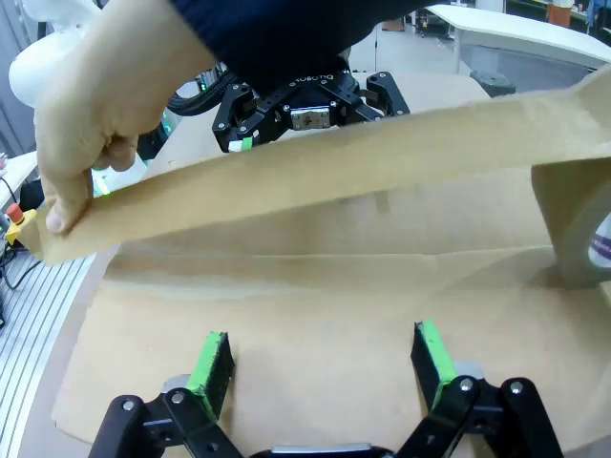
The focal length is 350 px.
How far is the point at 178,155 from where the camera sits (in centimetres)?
51.2

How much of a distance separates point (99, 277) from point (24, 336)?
0.321 meters

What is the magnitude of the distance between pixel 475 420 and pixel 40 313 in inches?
26.52

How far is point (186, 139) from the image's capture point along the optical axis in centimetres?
54.7

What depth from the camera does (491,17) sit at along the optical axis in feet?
4.035

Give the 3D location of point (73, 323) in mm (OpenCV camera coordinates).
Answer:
(-251, 93, 304)

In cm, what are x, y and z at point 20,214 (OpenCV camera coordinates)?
(-63.9, -5.1, 58.1)

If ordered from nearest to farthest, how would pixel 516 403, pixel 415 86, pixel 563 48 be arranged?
1. pixel 516 403
2. pixel 415 86
3. pixel 563 48

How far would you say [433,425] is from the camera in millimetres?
87

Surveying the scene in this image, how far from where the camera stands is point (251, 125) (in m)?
0.245

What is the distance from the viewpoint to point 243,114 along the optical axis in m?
0.266

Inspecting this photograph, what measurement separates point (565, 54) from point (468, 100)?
106.0 centimetres

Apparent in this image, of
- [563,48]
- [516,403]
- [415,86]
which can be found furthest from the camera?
[563,48]

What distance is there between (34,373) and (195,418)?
1.768 ft

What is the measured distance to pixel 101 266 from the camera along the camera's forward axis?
0.358 meters

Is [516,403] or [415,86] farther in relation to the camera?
[415,86]

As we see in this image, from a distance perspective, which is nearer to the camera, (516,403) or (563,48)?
(516,403)

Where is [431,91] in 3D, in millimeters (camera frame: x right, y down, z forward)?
(240, -279, 589)

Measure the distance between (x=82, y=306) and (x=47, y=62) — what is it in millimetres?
386

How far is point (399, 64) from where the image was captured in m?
3.010

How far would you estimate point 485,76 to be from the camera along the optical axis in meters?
1.850

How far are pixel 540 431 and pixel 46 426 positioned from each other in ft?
1.215
